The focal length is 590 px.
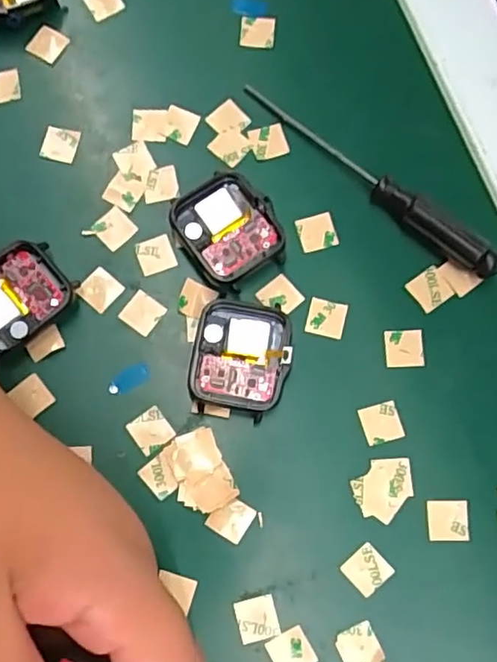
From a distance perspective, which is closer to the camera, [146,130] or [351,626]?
[351,626]

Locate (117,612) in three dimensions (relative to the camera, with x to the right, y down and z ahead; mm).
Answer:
(-36, 77, 154)

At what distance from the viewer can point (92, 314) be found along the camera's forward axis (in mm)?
249

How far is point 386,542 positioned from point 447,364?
0.251 ft

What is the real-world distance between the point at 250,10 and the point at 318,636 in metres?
0.28

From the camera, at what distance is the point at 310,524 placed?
23.0 centimetres

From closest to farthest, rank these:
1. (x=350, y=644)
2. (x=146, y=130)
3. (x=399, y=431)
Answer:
(x=350, y=644) < (x=399, y=431) < (x=146, y=130)

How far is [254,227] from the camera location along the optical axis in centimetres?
25.4

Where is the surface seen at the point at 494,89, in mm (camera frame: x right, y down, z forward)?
(108, -105, 284)

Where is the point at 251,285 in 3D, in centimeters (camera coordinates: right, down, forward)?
(0.1, -1.8, 25.3)

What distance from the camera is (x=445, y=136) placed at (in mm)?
279

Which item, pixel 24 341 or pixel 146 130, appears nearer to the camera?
pixel 24 341

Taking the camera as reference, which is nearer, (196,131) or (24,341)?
(24,341)

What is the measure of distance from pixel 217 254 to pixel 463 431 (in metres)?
0.12

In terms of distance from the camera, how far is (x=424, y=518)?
23.4 cm

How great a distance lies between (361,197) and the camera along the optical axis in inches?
10.50

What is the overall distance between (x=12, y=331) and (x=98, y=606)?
0.12 m

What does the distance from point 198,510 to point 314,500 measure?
46mm

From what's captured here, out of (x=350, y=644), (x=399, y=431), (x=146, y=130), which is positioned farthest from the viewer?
(x=146, y=130)

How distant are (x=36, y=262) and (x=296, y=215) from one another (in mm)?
112

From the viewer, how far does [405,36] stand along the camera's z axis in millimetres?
295

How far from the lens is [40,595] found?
15.1 centimetres

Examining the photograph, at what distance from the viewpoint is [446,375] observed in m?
0.25
